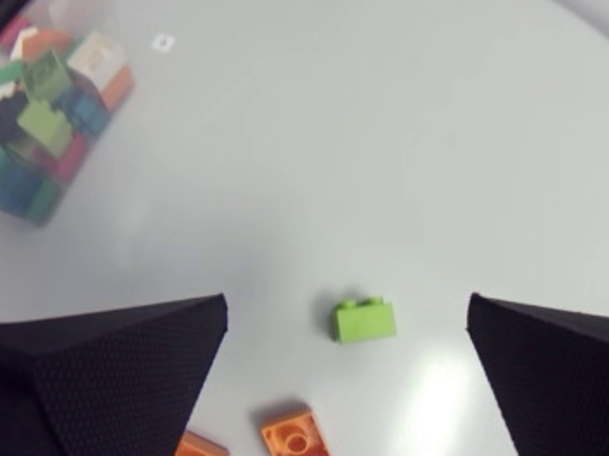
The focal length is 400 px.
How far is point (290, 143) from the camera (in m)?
0.267
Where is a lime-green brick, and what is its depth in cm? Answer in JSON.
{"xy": [361, 319], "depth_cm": 20.9}
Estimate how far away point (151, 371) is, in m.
0.065
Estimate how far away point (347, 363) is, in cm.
23.0
